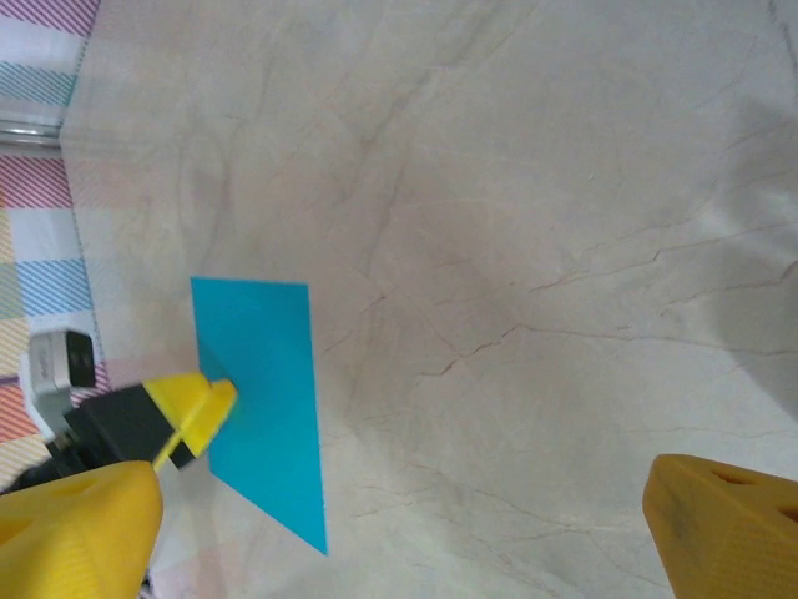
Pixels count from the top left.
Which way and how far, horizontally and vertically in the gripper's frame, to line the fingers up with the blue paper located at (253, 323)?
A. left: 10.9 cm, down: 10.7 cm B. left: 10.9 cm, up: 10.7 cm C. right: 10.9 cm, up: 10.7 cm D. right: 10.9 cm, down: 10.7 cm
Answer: A
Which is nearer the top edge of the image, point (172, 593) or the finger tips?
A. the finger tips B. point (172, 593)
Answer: A
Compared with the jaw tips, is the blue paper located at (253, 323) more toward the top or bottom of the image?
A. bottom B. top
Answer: B
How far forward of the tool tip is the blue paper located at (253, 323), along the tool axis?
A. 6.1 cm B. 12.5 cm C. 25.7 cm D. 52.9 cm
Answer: C
